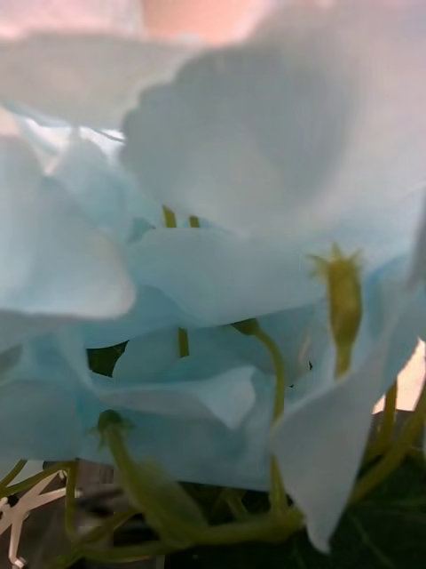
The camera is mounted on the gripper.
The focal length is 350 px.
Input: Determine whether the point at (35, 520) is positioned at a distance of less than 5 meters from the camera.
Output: yes
